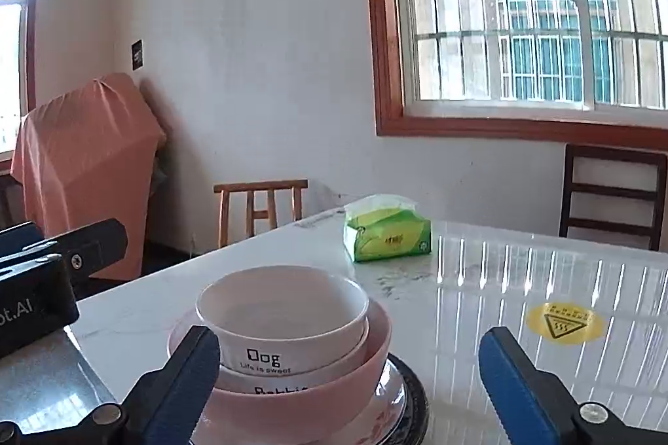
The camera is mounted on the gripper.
### Is the green tissue pack less broad than 2.3 in? (Y/N)
N

### Which horizontal direction does the yellow sticker take toward the green tissue pack in this image, right or left?
Left

### What 3D move in camera directions (left/right, up/down, forward/back) takes the pink bowl at (293, 419) to the position of the green tissue pack at (384, 226)? Report lengths in inches.
3.5 in right, 4.1 in up, 17.5 in forward

### The yellow sticker is staying where it is; to get the green tissue pack there, must it go farther from the camera or closer to it?
Closer

### Going from the white bowl at (279, 321) to the yellow sticker at (570, 324), what are the camera-frame left/right, up/down and forward/back distances? Report lengths in inches.
12.3 in right, 1.9 in down, 5.2 in forward

